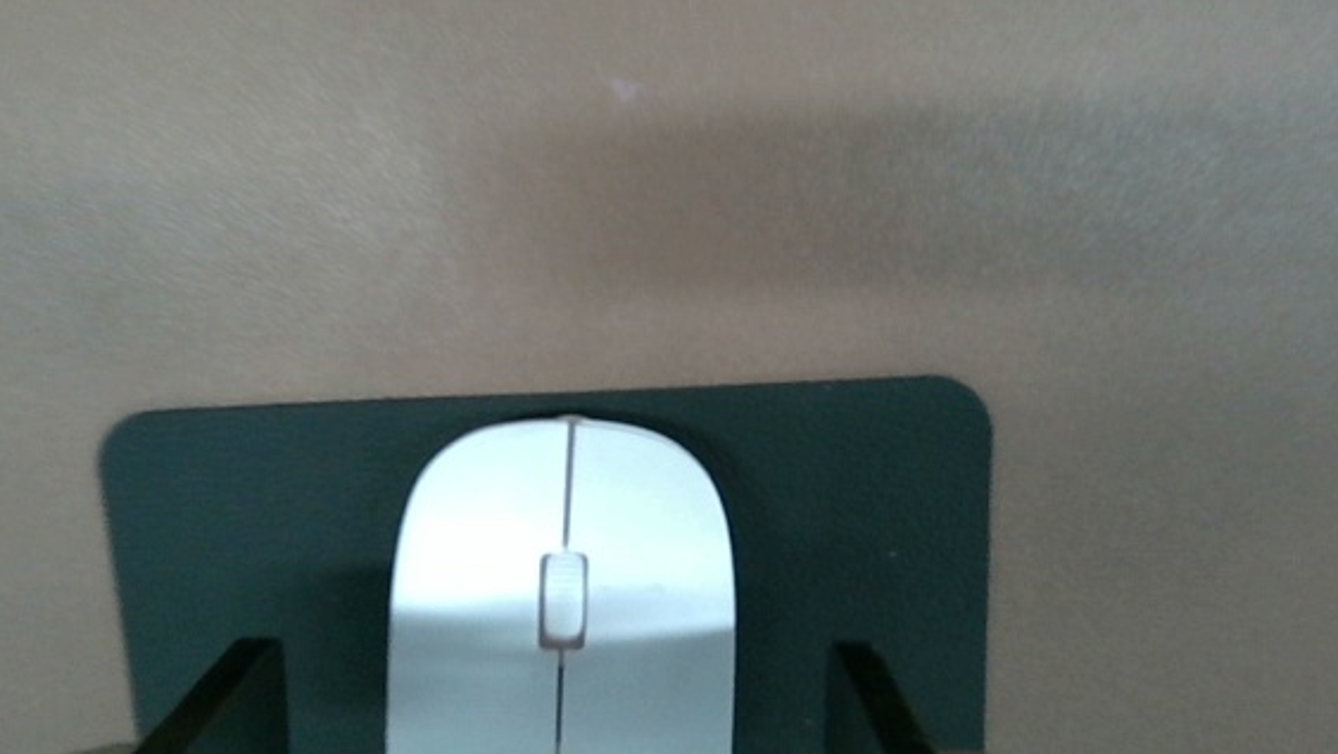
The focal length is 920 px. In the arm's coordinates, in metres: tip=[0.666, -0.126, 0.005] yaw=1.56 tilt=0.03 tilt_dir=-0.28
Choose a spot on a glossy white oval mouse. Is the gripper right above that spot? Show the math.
Glossy white oval mouse: at (559, 657)
Spot straight below the gripper: (555, 694)
Gap right in the picture ≈ 0.002 m
Gap up in the picture ≈ 0.013 m
Picture right, in the arm's axes = (cos(yaw), sin(yaw)) = (cos(1.56), sin(1.56)) = (0.011, 1.000)
Picture up, in the arm's axes = (-sin(yaw), cos(yaw)) = (-1.000, 0.011)
Move = gap right × picture right + gap up × picture up = 0.002 × (0.011, 1.000) + 0.013 × (-1.000, 0.011) = (-0.013, 0.002) m
New position = tip + move = (0.666, -0.126) + (-0.013, 0.002) = (0.653, -0.124) m
Distance to move = √((-0.013)² + 0.002²) = 0.013 m
Lined up (within 0.02 m)? 0.013 < 0.02, so yes
